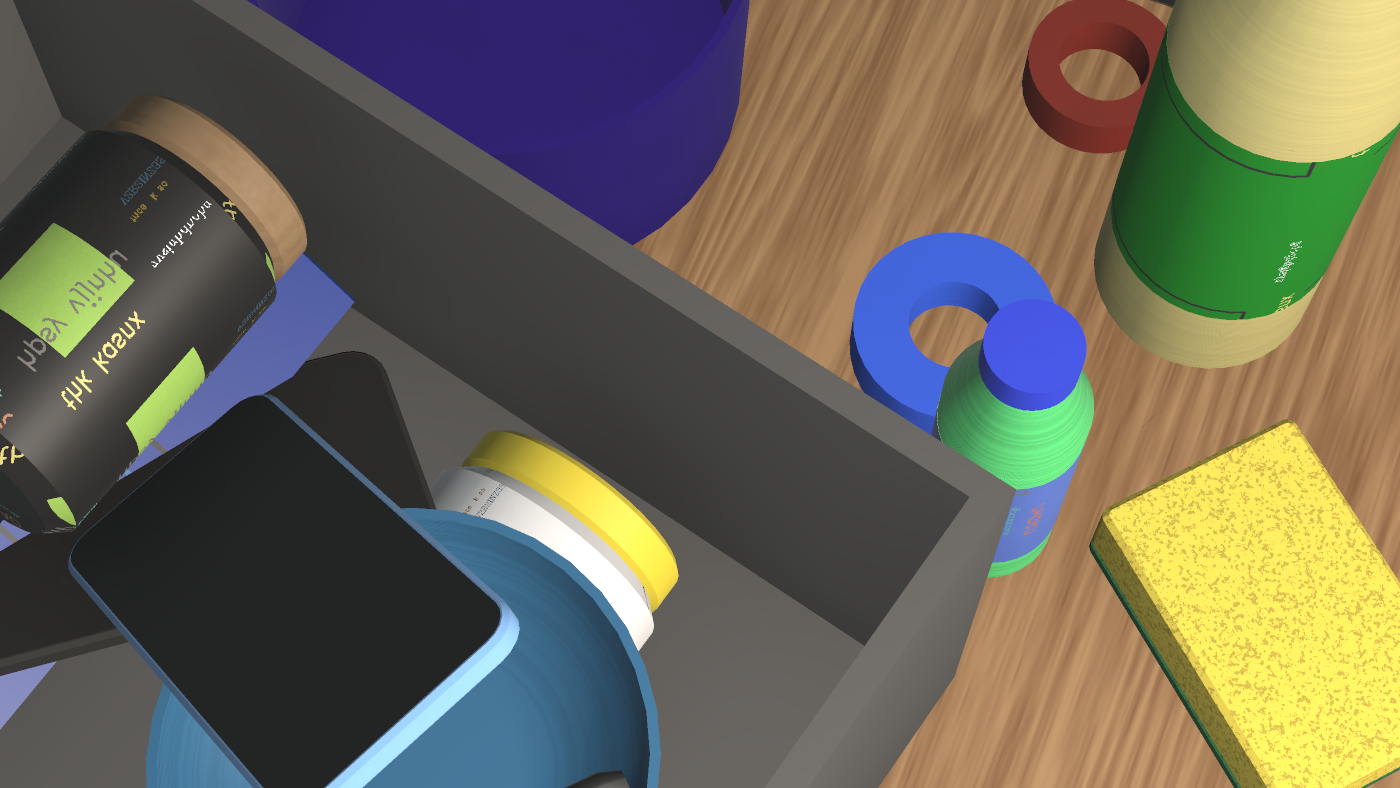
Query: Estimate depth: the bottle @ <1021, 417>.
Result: 79.7 cm
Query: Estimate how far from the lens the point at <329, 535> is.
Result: 74.0 cm
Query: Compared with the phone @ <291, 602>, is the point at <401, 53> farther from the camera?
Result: yes
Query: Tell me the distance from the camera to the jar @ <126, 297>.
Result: 74.9 cm
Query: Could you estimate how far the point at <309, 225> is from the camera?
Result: 89.0 cm
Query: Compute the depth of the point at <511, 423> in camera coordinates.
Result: 91.8 cm
